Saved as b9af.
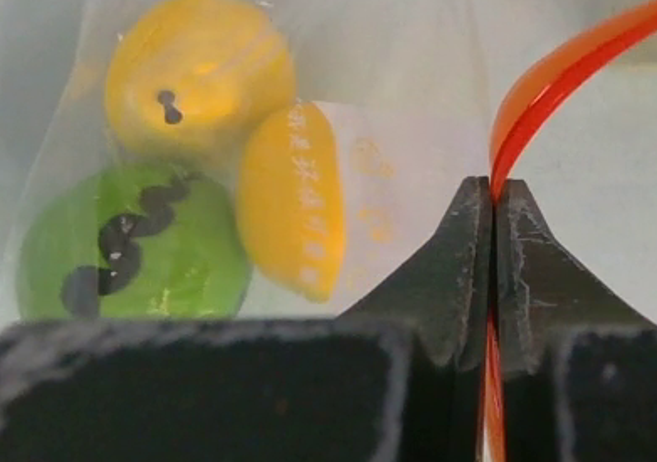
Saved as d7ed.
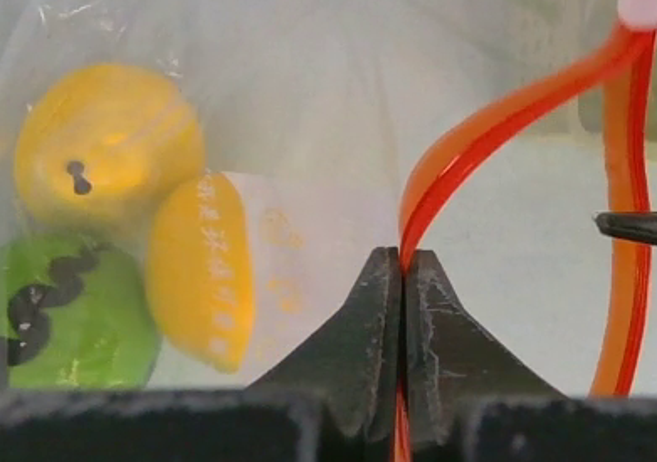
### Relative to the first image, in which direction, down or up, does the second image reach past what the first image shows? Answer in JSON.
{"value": "up"}

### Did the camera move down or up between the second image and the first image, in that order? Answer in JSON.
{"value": "down"}

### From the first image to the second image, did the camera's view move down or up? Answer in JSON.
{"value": "up"}

